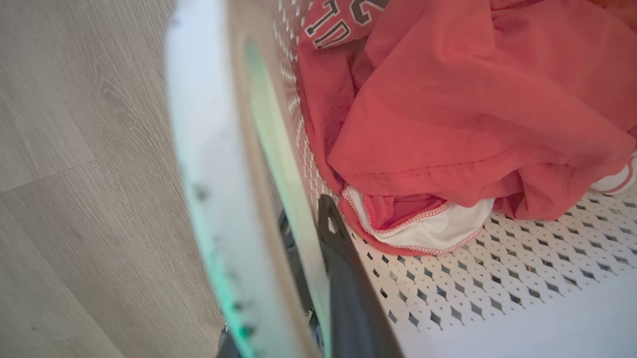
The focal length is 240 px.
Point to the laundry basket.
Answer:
(208,173)

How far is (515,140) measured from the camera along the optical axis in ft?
0.421

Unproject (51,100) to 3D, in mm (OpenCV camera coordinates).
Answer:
(-382, -100, 330)

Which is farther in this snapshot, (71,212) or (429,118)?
(71,212)

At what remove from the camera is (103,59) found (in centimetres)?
32.3

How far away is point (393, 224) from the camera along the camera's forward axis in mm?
161

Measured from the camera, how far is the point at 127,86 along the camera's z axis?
1.102 feet

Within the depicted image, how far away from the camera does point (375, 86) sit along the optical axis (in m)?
0.114

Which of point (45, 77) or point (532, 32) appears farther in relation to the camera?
point (45, 77)

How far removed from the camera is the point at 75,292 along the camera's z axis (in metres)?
0.432

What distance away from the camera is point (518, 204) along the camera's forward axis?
0.173m

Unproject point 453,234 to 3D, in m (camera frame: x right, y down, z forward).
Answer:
(0.093, 0.044, 0.165)

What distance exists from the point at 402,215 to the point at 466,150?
5.7 cm

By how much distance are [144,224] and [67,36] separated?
11.56 inches

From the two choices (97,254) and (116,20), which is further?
(97,254)

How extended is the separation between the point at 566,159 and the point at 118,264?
0.601m

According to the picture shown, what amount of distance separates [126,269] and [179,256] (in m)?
0.102

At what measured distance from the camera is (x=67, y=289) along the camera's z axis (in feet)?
1.404
